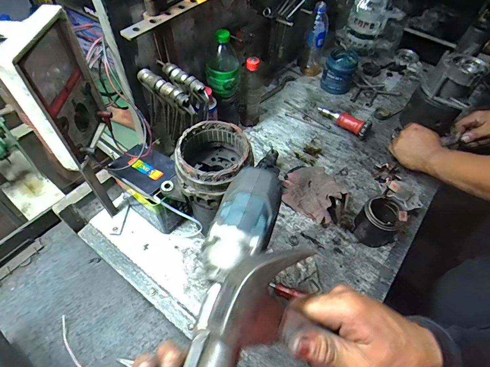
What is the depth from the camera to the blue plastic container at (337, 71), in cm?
91.2
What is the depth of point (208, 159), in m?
0.47
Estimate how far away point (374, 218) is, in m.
0.58
